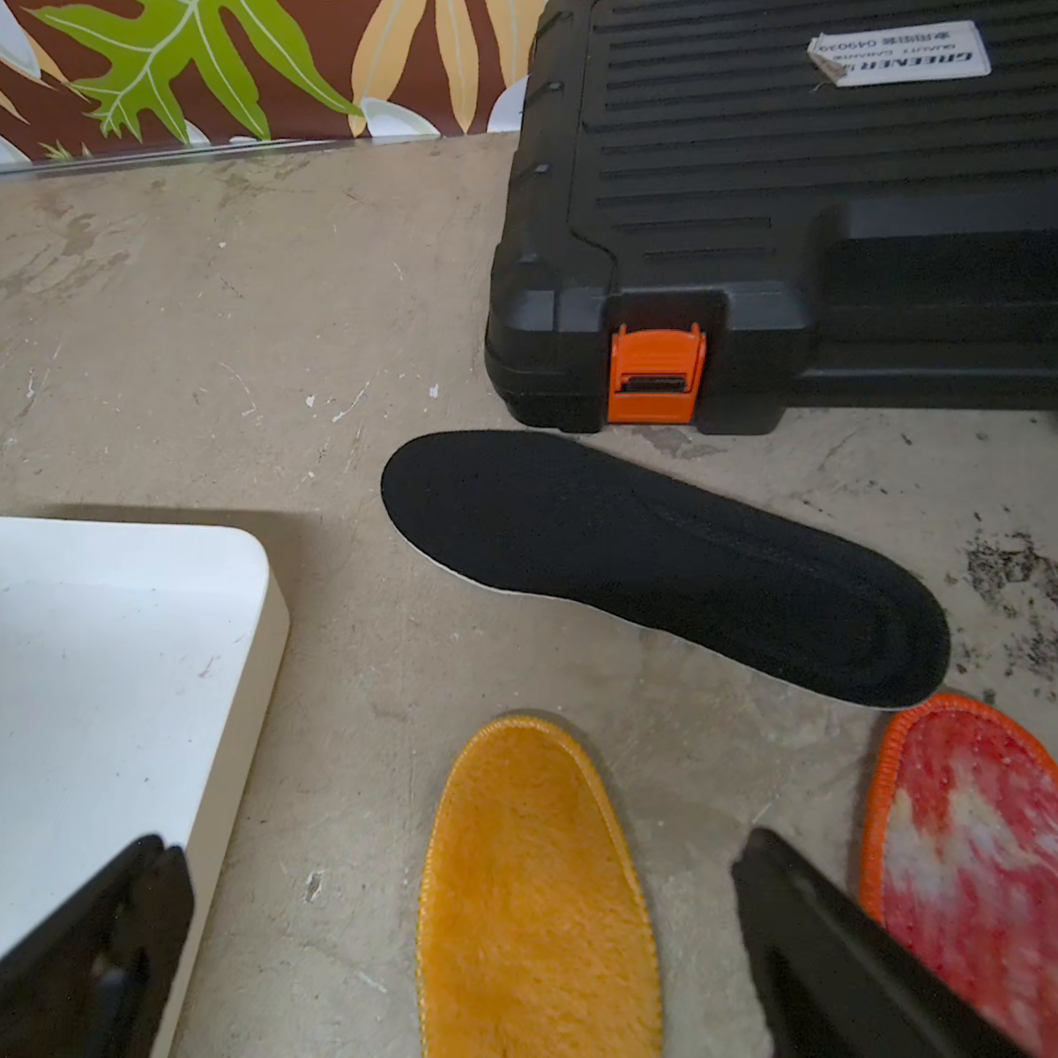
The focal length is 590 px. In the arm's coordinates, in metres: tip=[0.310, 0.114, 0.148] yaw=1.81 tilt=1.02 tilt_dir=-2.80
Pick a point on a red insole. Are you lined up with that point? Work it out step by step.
Red insole: pixel (985, 883)
Where the gripper would land if lowered vertically: (513, 893)
Gap right in the picture: about 0.151 m
Gap up in the picture: about 0.003 m
Picture right, in the arm's axes = (cos(yaw), sin(yaw)) = (cos(1.81), sin(1.81)) = (-0.237, 0.972)
Picture up, in the arm's axes = (-sin(yaw), cos(yaw)) = (-0.972, -0.237)
Move = gap right * picture right + gap up * picture up = 0.151 * (-0.237, 0.972) + 0.003 * (-0.972, -0.237) = (-0.039, 0.146) m
New position = tip + move = (0.310, 0.114) + (-0.039, 0.146) = (0.271, 0.260) m
Distance to move = sqrt((-0.039)^2 + 0.146^2) = 0.151 m
Lined up (within 0.02 m)? 0.151 >= 0.02, so no
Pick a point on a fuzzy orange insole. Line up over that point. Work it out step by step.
Fuzzy orange insole: pixel (538, 960)
Where the gripper would land if lowered vertically: (513, 893)
Gap right in the picture: about 0.007 m
Gap up in the picture: about -0.018 m
Picture right, in the arm's axes = (cos(yaw), sin(yaw)) = (cos(1.81), sin(1.81)) = (-0.237, 0.972)
Picture up, in the arm's axes = (-sin(yaw), cos(yaw)) = (-0.972, -0.237)
Move = gap right * picture right + gap up * picture up = 0.007 * (-0.237, 0.972) + (-0.018) * (-0.972, -0.237) = (0.016, 0.011) m
New position = tip + move = (0.310, 0.114) + (0.016, 0.011) = (0.326, 0.125) m
Distance to move = sqrt(0.016^2 + 0.011^2) = 0.019 m
Lined up before moving (within 0.02 m)? 0.019 < 0.02, so yes
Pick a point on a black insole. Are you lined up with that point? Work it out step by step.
Black insole: pixel (538, 516)
Where the gripper would land if lowered vertically: (513, 893)
Gap right in the picture: about 0.018 m
Gap up in the picture: about 0.141 m
Picture right, in the arm's axes = (cos(yaw), sin(yaw)) = (cos(1.81), sin(1.81)) = (-0.237, 0.972)
Picture up, in the arm's axes = (-sin(yaw), cos(yaw)) = (-0.972, -0.237)
Move = gap right * picture right + gap up * picture up = 0.018 * (-0.237, 0.972) + 0.141 * (-0.972, -0.237) = (-0.141, -0.016) m
New position = tip + move = (0.310, 0.114) + (-0.141, -0.016) = (0.169, 0.098) m
Distance to move = sqrt((-0.141)^2 + (-0.016)^2) = 0.142 m
Lined up (within 0.02 m)? 0.142 >= 0.02, so no
